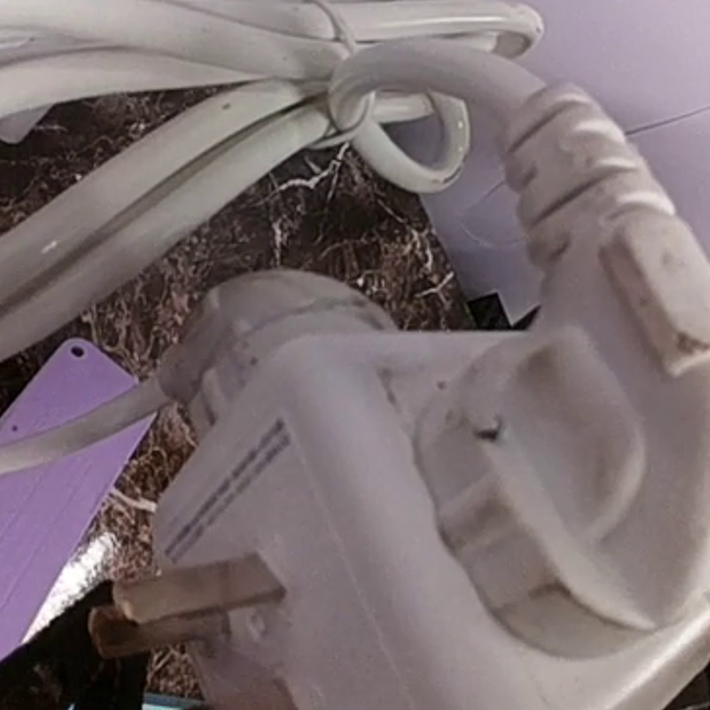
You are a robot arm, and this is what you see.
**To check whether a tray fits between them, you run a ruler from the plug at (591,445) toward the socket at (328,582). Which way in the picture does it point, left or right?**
left

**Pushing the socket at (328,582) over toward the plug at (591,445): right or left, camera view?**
right

